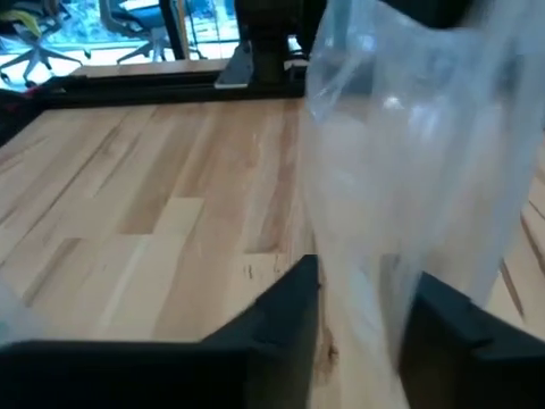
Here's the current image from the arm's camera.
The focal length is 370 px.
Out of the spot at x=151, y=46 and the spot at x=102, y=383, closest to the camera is the spot at x=102, y=383.
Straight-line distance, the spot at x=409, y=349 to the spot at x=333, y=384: 185 millimeters.
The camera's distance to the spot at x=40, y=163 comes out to 497 millimeters.
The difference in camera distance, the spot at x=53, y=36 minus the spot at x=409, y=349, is 3182 millimeters.
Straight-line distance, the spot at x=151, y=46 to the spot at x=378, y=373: 3273 millimeters.
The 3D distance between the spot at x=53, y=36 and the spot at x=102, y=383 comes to 3962 millimeters.
